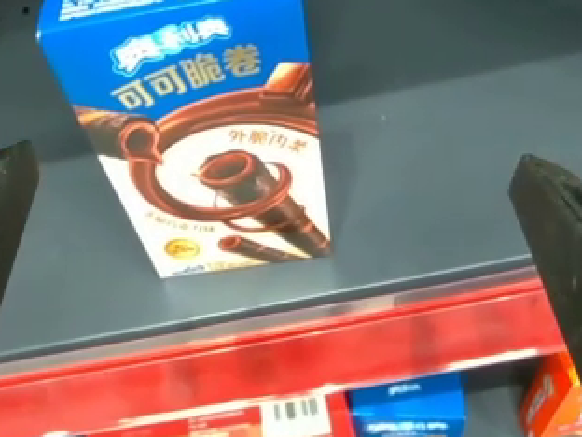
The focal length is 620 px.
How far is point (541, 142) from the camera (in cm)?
32.3
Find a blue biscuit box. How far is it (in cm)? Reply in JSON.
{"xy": [174, 40], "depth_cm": 19.9}
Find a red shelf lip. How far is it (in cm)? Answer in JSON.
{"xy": [463, 325], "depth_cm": 28.5}
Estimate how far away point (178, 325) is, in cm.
29.3
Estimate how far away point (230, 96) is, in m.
0.218
